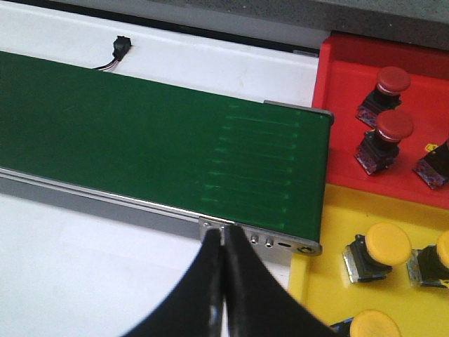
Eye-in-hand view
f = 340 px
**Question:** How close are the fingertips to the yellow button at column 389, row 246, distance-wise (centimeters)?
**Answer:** 22.7 cm in a straight line.

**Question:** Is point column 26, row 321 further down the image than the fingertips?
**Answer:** Yes.

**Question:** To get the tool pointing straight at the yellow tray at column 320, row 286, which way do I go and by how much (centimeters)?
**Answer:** 9.4 cm to the right and 16.9 cm down.

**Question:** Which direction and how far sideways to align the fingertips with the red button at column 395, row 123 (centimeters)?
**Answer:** Roughly 17.5 cm to the right.

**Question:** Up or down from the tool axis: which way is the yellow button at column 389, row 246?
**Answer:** You'd move down.

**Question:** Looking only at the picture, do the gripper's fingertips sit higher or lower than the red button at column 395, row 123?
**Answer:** The gripper's fingertips are lower in the picture.

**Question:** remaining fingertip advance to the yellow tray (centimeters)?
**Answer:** 18.5 cm from the fingertips.

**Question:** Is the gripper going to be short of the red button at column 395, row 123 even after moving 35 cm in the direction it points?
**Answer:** No.

